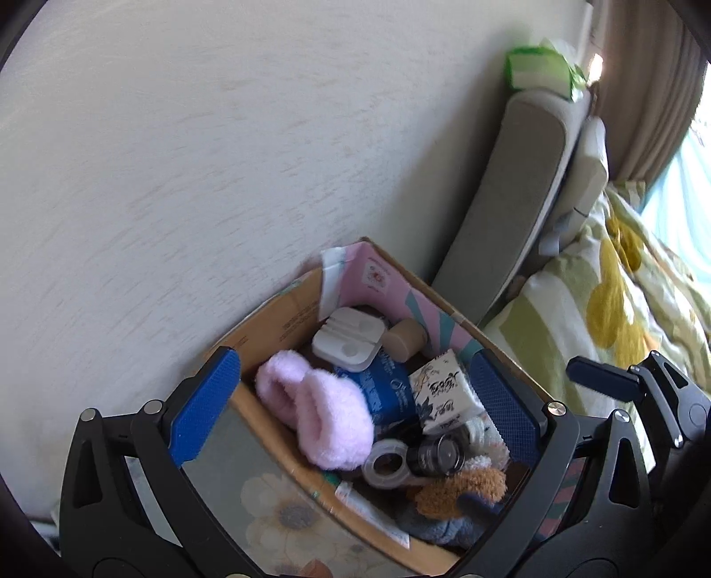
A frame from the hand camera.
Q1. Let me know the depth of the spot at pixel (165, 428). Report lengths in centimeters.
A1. That's 5.3 cm.

